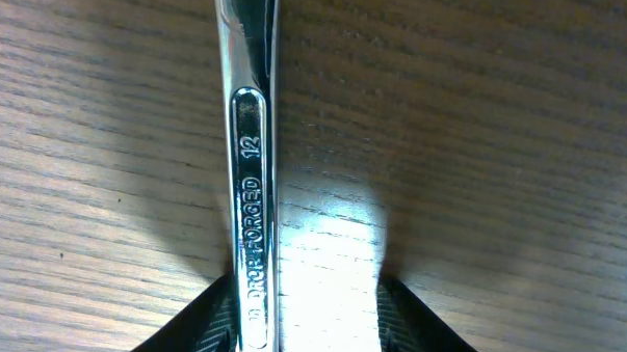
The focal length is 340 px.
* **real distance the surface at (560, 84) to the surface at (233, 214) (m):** 0.074
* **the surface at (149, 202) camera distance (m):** 0.082
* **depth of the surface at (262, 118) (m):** 0.068
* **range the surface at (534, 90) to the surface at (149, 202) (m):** 0.089
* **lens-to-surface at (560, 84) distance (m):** 0.067
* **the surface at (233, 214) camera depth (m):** 0.079
